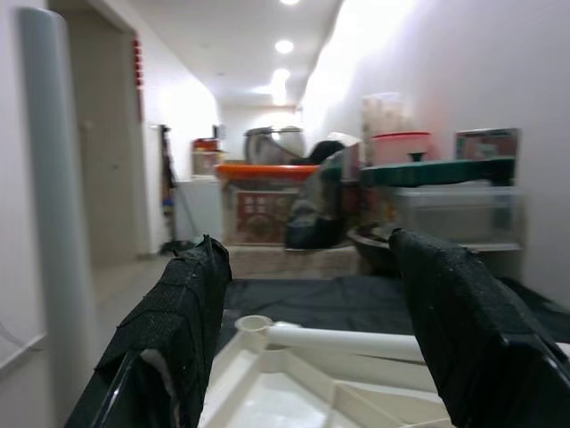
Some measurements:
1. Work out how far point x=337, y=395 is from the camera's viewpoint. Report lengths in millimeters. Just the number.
412
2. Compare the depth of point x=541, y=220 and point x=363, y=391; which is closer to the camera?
point x=363, y=391
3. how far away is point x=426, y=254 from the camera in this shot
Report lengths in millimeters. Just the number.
82
